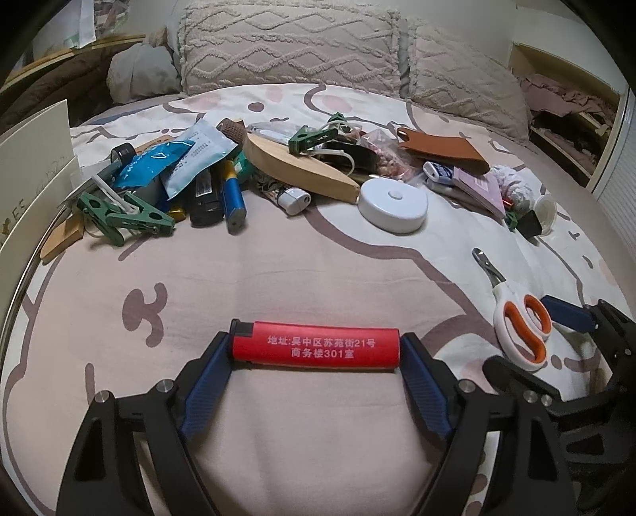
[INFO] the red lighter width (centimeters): 1.9
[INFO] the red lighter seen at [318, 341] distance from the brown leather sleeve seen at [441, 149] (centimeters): 22.1
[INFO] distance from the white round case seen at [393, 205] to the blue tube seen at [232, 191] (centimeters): 11.0
